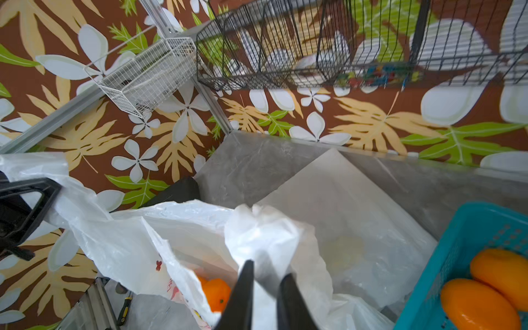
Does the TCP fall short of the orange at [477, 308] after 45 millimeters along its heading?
Yes

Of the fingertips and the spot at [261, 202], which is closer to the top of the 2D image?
The spot at [261, 202]

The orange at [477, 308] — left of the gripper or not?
No

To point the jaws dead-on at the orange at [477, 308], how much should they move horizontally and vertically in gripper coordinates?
290 millimeters to the right, 187 millimeters down

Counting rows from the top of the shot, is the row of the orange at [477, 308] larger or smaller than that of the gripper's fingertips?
Larger

